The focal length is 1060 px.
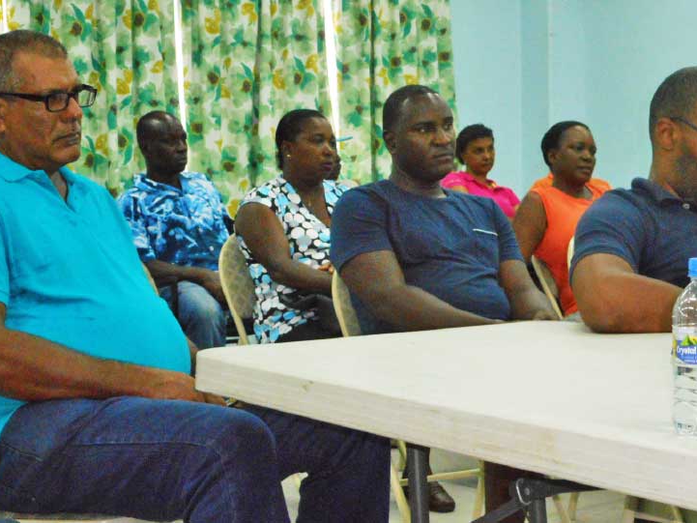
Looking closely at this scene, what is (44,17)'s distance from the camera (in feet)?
17.4

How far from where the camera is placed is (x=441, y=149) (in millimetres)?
3122

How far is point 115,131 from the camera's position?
213 inches

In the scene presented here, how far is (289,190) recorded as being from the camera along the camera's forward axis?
412cm

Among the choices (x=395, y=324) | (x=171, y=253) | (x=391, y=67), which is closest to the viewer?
(x=395, y=324)

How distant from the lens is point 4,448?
175 centimetres

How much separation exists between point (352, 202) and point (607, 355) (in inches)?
53.0

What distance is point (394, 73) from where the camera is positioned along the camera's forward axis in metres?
6.43

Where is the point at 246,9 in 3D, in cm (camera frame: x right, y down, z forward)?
(-56, -140, 590)

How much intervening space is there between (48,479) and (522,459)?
91cm

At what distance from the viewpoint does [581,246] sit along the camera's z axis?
2.11 meters

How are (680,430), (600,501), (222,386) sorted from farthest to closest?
(600,501) → (222,386) → (680,430)

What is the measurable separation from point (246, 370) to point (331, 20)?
509 centimetres

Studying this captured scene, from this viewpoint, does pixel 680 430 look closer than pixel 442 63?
Yes

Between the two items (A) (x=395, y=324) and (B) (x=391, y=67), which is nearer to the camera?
(A) (x=395, y=324)

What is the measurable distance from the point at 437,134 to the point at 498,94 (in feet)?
13.7

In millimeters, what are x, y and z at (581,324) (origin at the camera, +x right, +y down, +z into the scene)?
(461, 124, 2085)

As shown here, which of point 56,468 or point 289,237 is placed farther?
point 289,237

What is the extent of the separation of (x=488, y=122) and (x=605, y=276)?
209 inches

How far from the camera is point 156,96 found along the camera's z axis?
5.56 m

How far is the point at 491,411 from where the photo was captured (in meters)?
1.16

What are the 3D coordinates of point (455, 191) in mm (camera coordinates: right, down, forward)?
(317, -206, 3117)

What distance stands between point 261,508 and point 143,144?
3696 mm
